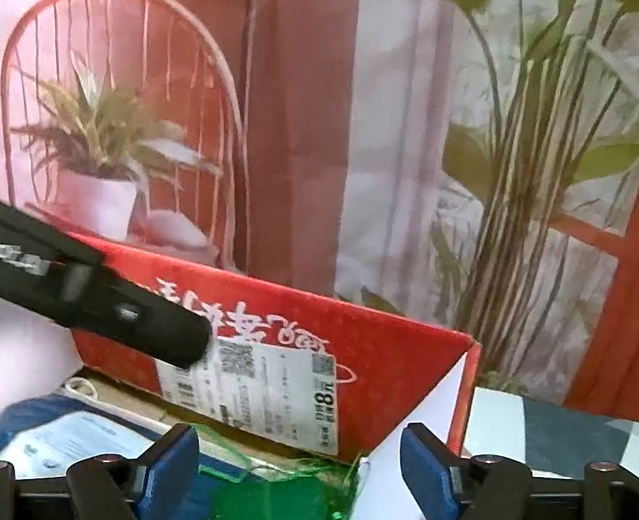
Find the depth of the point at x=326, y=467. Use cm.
roughly 32.0 centimeters
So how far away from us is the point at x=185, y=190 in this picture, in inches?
roughly 23.6 inches
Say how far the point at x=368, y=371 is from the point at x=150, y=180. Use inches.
roughly 16.8 inches
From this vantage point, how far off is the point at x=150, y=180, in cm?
roughly 60.8 centimeters
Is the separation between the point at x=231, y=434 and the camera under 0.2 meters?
no
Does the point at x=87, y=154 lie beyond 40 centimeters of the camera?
yes
